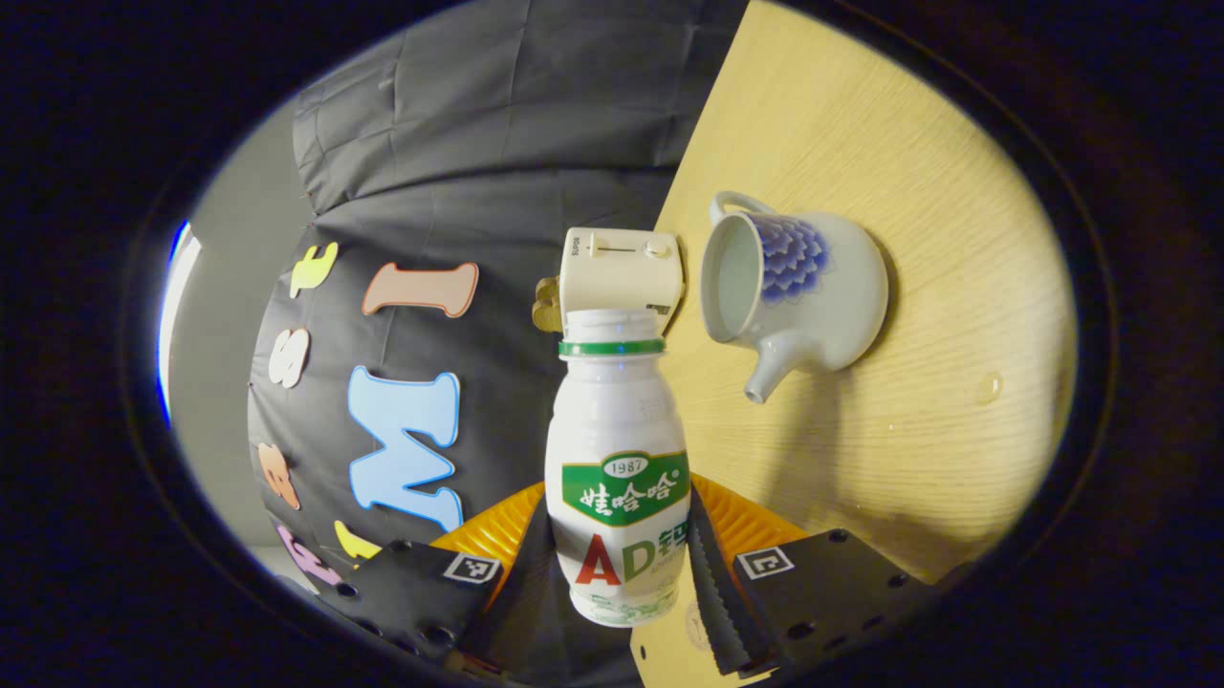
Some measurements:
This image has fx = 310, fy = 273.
<question>What is the longest dimension of the lid at pixel (605, 331) (centimeters)? Roughly is fine.</question>
<answer>3 centimetres</answer>
<question>Report the depth value at the lid at pixel (605, 331). Measure in centimeters. Roughly is fine.</question>
<answer>10 centimetres</answer>
